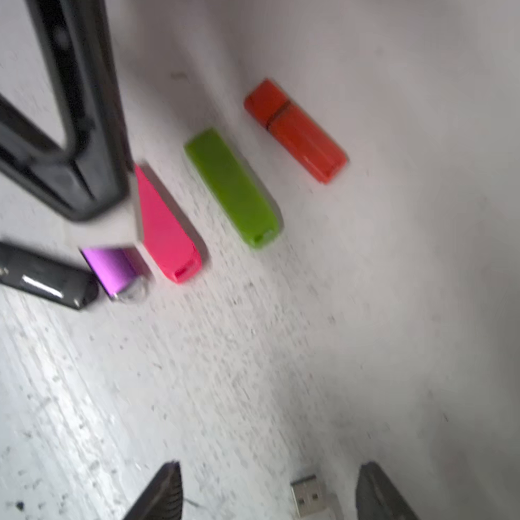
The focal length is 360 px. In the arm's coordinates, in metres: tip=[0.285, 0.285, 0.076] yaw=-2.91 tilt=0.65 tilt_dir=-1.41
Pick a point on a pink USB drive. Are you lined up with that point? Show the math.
Pink USB drive: at (171, 248)
Where the gripper would land if lowered straight down: (263, 430)
Offset right in the picture ≈ -0.041 m
Offset up in the picture ≈ 0.073 m
Picture right, in the arm's axes = (cos(yaw), sin(yaw)) = (cos(-2.91), sin(-2.91)) = (-0.973, -0.230)
Picture up, in the arm's axes = (-sin(yaw), cos(yaw)) = (0.230, -0.973)
Move = offset right × picture right + offset up × picture up = -0.041 × (-0.973, -0.230) + 0.073 × (0.230, -0.973) = (0.057, -0.062) m
Goal = tip + move = (0.285, 0.285) + (0.057, -0.062) = (0.342, 0.223) m
Length of the move = √(0.057² + (-0.062)²) = 0.084 m
Lined up (within 0.02 m)? 0.084 ≥ 0.02, so no
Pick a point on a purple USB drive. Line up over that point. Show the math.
Purple USB drive: at (122, 281)
Where the gripper would land if lowered straight down: (263, 430)
Offset right in the picture ≈ -0.062 m
Offset up in the picture ≈ 0.060 m
Picture right, in the arm's axes = (cos(yaw), sin(yaw)) = (cos(-2.91), sin(-2.91)) = (-0.973, -0.230)
Picture up, in the arm's axes = (-sin(yaw), cos(yaw)) = (0.230, -0.973)
Move = offset right × picture right + offset up × picture up = -0.062 × (-0.973, -0.230) + 0.060 × (0.230, -0.973) = (0.074, -0.044) m
Goal = tip + move = (0.285, 0.285) + (0.074, -0.044) = (0.359, 0.241) m
Length of the move = √(0.074² + (-0.044)²) = 0.086 m
Already lined up (within 0.02 m)? 0.086 ≥ 0.02, so no
